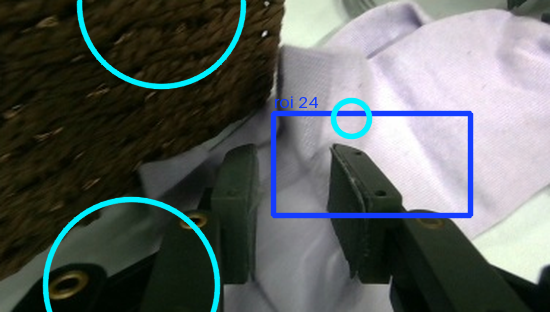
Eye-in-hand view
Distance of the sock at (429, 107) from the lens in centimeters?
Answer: 11.5 centimeters
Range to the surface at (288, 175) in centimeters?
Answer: 10.1 centimeters
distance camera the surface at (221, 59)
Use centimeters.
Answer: 9.4 centimeters
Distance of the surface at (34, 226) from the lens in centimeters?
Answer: 8.7 centimeters
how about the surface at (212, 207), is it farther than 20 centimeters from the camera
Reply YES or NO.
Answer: NO
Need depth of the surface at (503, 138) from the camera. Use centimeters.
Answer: 11.2 centimeters
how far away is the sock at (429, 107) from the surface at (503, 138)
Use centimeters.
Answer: 2.7 centimeters
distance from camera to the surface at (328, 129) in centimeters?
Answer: 10.4 centimeters
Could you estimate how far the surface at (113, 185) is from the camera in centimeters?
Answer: 9.9 centimeters
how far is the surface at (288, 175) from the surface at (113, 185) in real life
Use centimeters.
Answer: 5.6 centimeters
